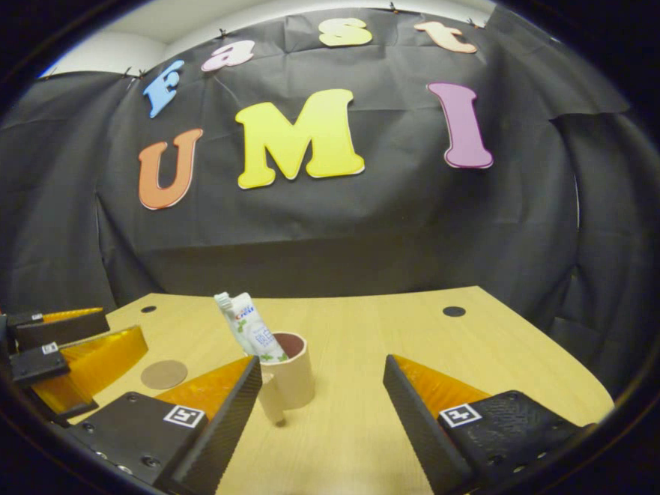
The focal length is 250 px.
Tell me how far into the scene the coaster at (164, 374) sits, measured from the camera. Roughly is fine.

28 centimeters

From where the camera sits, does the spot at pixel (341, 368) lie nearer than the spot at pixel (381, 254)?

yes

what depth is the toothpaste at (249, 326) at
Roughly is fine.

24 centimeters

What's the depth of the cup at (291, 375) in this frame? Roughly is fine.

22 centimeters

